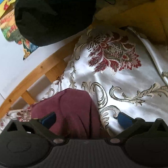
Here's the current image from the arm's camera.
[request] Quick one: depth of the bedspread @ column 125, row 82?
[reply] About 19.2 centimetres.
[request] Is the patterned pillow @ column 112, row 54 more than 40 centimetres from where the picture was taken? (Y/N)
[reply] N.
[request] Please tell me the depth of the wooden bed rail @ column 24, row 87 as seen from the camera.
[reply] I'd say 44.0 centimetres.
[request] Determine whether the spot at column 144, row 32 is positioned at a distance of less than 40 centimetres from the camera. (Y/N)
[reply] Y.
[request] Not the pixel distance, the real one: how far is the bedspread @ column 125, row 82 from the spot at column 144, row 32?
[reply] Straight line: 18.6 centimetres.
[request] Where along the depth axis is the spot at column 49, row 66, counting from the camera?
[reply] The depth is 44.7 centimetres.
